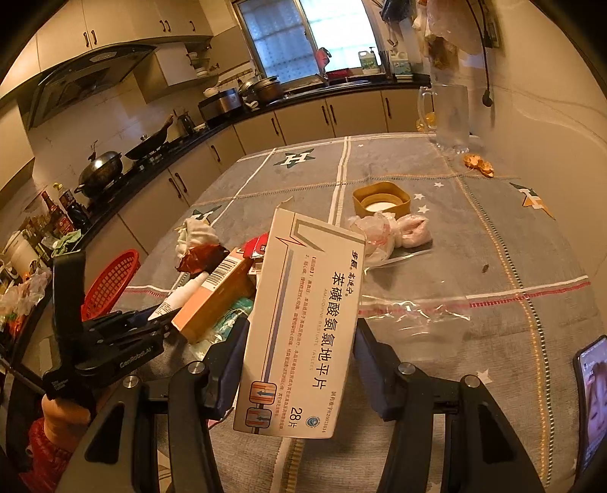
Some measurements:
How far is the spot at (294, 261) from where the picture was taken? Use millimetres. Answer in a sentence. The photo places the spot at (294, 261) at a depth of 107 millimeters.
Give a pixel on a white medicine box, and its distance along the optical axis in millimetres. (303, 322), 102 millimeters
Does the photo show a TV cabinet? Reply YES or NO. NO
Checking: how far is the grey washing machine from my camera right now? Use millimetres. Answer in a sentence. I can't find the grey washing machine in this picture.
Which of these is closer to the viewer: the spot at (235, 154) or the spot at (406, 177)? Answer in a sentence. Between the spot at (235, 154) and the spot at (406, 177), the one that comes first in depth is the spot at (406, 177).
